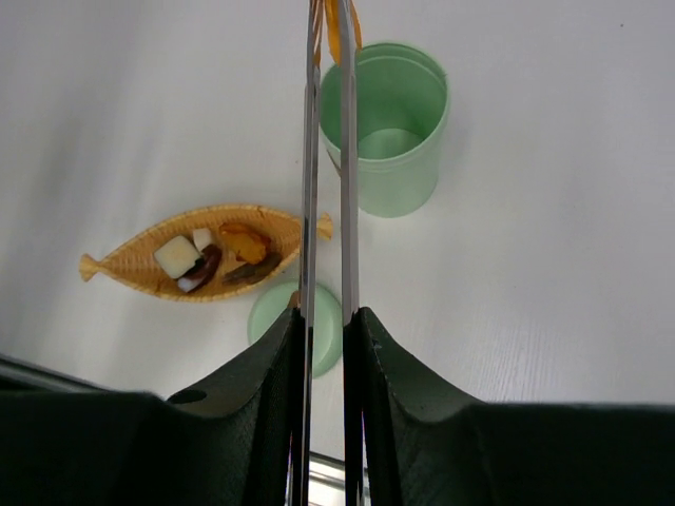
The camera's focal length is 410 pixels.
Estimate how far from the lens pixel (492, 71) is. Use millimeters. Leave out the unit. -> 468
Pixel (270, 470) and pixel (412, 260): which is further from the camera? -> pixel (412, 260)
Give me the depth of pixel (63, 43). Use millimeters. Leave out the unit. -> 587
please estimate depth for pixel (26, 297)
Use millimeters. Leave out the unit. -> 525
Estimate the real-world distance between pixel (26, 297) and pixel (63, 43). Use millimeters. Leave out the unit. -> 365
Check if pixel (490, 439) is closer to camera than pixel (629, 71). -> yes
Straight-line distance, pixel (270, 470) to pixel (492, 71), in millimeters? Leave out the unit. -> 500
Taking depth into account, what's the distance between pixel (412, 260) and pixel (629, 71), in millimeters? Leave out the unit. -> 311
